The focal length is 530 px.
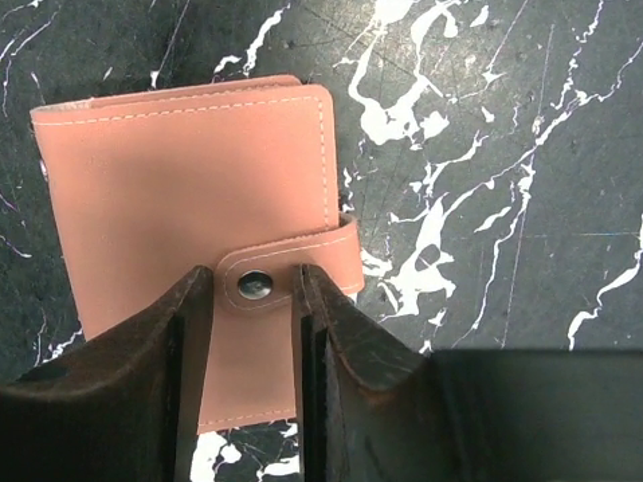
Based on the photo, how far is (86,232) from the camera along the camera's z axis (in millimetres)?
138

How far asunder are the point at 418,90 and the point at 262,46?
4.5cm

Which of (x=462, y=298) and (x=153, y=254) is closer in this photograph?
(x=153, y=254)

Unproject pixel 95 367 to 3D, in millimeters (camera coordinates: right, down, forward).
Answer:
(-33, 18, 75)

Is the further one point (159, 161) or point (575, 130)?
point (575, 130)

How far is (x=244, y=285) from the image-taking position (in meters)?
0.15

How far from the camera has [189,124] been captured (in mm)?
129

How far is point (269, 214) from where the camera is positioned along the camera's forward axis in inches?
5.58

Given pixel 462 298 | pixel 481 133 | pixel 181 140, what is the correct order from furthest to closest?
pixel 462 298, pixel 481 133, pixel 181 140

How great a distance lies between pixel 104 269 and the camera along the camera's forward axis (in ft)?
0.47

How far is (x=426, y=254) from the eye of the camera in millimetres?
167

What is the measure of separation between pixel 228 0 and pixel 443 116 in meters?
0.07

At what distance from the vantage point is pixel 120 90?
139 mm

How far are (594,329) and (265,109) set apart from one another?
13.3 centimetres

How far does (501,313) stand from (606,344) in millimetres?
40

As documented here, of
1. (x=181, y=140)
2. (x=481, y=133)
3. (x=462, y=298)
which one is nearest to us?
(x=181, y=140)

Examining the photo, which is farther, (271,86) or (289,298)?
(289,298)

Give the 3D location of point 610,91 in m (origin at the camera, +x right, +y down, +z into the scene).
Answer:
(0.081, -0.042, 0.153)

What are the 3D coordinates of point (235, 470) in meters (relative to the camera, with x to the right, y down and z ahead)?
(-0.031, 0.083, 0.194)

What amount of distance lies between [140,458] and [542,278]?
5.50 inches

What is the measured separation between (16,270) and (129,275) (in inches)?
1.63

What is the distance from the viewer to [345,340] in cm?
8.6

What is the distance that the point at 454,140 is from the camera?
0.15 meters
